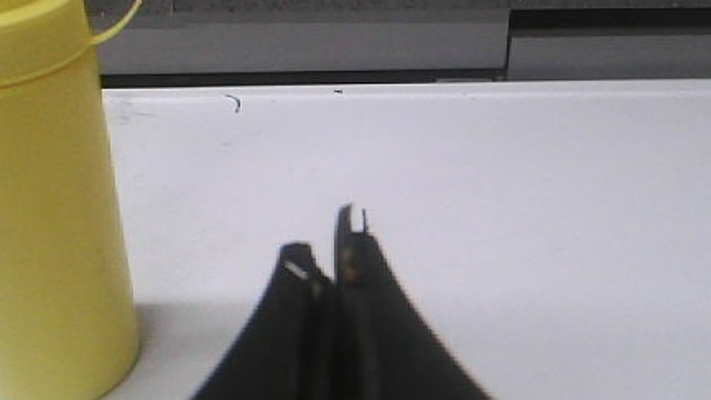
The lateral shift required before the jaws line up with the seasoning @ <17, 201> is 10.3 cm to the left.
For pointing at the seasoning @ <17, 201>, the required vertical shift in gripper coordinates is down.
